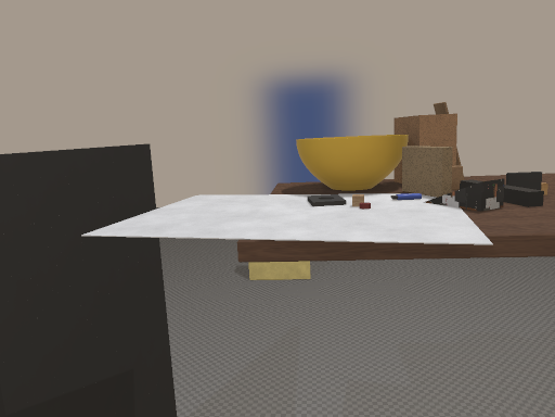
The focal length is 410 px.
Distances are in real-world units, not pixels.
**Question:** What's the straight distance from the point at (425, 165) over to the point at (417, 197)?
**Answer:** 7.3 centimetres

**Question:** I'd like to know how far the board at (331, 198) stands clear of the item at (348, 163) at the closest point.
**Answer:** 6.7 centimetres

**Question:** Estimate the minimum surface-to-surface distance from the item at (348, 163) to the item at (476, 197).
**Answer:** 14.5 centimetres

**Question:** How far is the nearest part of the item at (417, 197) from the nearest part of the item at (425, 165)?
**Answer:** 3.0 centimetres

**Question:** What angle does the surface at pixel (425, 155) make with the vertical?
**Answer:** 0 deg

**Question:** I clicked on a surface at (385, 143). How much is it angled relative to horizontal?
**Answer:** 82 deg

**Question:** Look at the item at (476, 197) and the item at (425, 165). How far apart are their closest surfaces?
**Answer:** 0.7 centimetres

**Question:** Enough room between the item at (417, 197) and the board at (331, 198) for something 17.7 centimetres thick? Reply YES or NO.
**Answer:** NO

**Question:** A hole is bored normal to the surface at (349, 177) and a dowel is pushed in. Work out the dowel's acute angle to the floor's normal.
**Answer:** 45 deg

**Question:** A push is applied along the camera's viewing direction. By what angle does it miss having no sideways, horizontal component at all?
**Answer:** 80 deg

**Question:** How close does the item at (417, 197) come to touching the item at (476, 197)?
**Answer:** 2.3 centimetres

